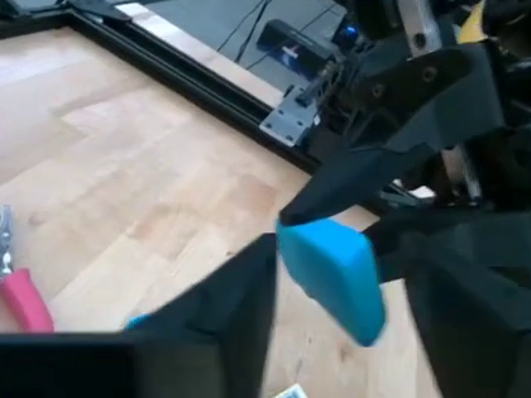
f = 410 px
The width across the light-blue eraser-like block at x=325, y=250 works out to 31 millimeters.
